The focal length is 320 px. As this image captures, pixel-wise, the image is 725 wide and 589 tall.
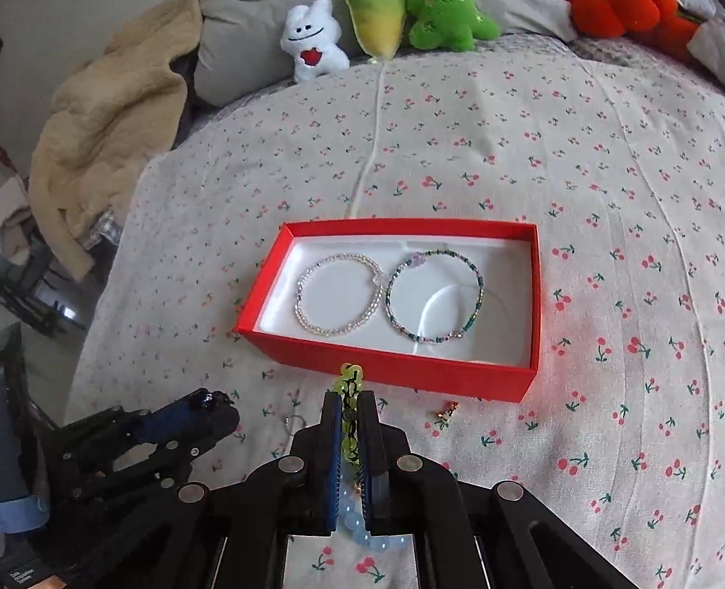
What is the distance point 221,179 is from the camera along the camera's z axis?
439 mm

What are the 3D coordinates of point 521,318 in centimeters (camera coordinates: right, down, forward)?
(8.6, 1.2, 15.9)

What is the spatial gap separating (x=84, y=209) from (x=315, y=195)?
3.104ft

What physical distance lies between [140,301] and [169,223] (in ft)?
0.54

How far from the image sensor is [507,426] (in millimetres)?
163

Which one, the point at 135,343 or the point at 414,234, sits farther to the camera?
the point at 135,343

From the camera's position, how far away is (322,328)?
0.661 feet

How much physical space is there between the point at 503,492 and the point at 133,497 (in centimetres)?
14.3

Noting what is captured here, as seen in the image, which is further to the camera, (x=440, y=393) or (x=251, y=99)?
(x=251, y=99)

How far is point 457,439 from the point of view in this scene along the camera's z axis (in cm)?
16.9

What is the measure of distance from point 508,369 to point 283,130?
0.41m

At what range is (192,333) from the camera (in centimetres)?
28.2

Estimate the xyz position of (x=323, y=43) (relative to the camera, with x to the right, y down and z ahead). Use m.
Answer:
(-0.066, -0.472, 0.468)

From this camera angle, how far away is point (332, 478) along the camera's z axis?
6.9cm

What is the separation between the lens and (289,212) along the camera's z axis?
32.2 cm

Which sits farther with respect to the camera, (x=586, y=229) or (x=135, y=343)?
(x=135, y=343)

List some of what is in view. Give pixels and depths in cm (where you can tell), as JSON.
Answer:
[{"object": "dark green bead bracelet", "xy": [433, 295]}, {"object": "red box", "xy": [391, 359], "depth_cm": 15.6}, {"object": "tan blanket", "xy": [102, 127], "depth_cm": 60.3}, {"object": "clear bead bracelet", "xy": [339, 295]}]

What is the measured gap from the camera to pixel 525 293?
0.17 meters
